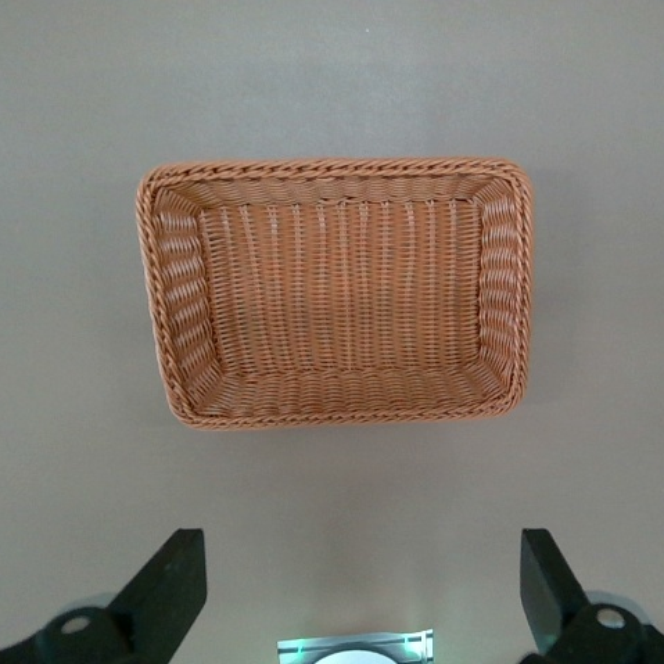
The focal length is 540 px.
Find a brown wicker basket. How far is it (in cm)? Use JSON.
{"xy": [325, 290], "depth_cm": 54.0}
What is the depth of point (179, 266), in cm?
49.3
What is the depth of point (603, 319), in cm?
57.4
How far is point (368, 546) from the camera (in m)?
0.628
